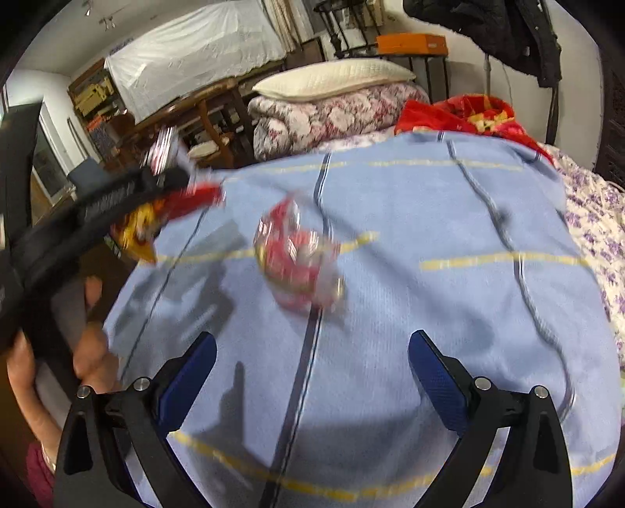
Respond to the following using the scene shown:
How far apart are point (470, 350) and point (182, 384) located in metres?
0.12

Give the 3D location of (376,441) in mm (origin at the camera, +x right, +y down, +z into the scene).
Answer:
(30, 83, 89)

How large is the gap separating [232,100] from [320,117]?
0.86 meters

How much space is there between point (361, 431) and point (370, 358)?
0.130 ft

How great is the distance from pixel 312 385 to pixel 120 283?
1271 millimetres

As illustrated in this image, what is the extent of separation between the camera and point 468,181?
195 millimetres

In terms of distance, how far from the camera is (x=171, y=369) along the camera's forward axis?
7.5 cm

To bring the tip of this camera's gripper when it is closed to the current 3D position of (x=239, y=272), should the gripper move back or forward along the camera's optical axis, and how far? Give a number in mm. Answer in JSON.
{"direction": "forward", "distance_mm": 63}

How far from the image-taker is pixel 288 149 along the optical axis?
79.5 centimetres

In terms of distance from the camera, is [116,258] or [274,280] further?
[116,258]

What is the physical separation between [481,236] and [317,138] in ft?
2.48

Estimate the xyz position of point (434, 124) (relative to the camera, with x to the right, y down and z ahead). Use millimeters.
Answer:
(416, -489, 650)

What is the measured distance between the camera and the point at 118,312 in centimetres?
20.8

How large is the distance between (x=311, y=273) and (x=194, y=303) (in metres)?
0.12

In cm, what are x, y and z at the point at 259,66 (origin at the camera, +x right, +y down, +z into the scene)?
(-65.3, -240.2, 208.8)

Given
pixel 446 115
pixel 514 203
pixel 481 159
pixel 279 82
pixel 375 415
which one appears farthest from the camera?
pixel 279 82

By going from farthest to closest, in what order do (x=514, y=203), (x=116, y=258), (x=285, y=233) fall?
(x=116, y=258) → (x=514, y=203) → (x=285, y=233)

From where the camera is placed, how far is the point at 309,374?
0.12 m

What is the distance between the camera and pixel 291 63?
6.871 feet

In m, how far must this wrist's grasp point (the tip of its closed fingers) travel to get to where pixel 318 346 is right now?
0.01

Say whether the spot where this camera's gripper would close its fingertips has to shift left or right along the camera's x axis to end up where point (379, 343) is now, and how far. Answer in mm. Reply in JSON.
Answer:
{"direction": "right", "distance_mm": 35}

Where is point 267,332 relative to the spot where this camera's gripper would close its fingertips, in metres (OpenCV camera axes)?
(-0.031, 0.005, 0.019)

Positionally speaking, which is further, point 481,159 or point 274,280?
point 481,159

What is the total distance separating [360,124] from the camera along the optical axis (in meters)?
0.80

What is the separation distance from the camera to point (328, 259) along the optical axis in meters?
0.12

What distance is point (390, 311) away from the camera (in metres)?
0.13
